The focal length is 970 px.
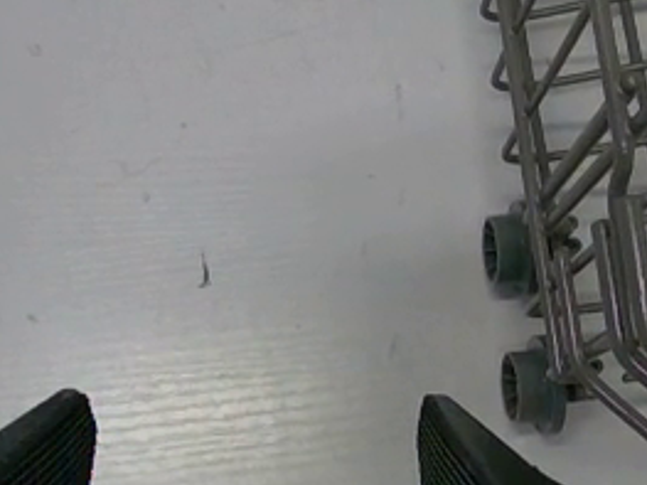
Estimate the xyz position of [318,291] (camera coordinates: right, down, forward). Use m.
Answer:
(-0.002, 0.020, 0.381)

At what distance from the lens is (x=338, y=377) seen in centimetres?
37.1

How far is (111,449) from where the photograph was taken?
362mm

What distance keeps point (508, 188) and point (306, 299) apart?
9.3 cm

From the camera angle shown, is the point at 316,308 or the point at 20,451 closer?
the point at 20,451

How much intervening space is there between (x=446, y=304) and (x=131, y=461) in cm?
13.6

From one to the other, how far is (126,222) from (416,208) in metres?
0.117

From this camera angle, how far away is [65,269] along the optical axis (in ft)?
1.254

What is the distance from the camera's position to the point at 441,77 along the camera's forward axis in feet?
1.339

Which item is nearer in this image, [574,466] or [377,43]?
[574,466]

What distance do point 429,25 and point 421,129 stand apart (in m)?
0.047

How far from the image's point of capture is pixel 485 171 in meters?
0.396

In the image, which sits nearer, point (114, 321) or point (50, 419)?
point (50, 419)

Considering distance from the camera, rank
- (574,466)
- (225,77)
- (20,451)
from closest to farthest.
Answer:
1. (20,451)
2. (574,466)
3. (225,77)

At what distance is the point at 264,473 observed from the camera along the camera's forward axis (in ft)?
1.180

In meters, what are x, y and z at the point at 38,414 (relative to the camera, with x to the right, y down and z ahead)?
(-0.038, 0.023, 0.126)

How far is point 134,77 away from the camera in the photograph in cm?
40.7

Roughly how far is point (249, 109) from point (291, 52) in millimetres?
31

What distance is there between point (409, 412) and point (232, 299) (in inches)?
3.22

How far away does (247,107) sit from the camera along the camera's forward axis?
40.4cm

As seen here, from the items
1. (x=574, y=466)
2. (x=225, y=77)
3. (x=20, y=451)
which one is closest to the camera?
(x=20, y=451)

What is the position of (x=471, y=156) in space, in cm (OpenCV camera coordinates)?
(6.0, -3.5, 39.8)

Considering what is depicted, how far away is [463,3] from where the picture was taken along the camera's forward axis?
418 mm
